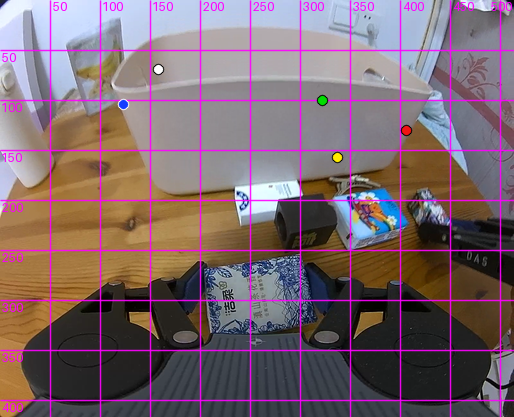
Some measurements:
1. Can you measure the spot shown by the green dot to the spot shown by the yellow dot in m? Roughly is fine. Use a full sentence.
The spot shown by the yellow dot lies at a distance from the spot shown by the green dot of about 0.07m.
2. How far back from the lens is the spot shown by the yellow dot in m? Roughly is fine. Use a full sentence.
The spot shown by the yellow dot appears at a camera distance of 0.21m.
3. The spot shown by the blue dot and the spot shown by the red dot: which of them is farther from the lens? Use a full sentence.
Comparing the spot shown by the red dot and the spot shown by the blue dot, the more distant object is the spot shown by the red dot.
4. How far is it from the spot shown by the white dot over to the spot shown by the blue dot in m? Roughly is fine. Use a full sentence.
The spot shown by the white dot and the spot shown by the blue dot sit about 0.17m from each other.
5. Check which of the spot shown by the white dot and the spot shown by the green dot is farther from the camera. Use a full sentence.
Of the spot shown by the white dot and the spot shown by the green dot, the one with the larger depth is the spot shown by the white dot.
